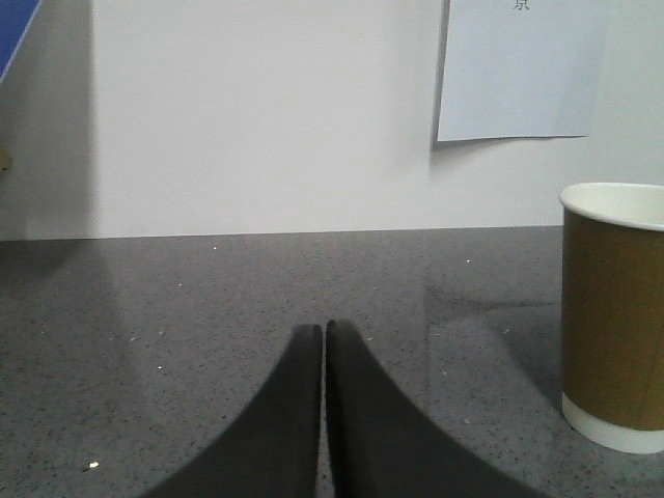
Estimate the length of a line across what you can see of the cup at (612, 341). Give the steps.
True size ≈ 15.1 cm
Opposite edges: (612, 184), (612, 448)
Size in pixels = 448 - 184 = 264 px
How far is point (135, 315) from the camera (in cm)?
44.4
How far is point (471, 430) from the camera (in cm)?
29.5
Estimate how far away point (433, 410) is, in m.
0.312
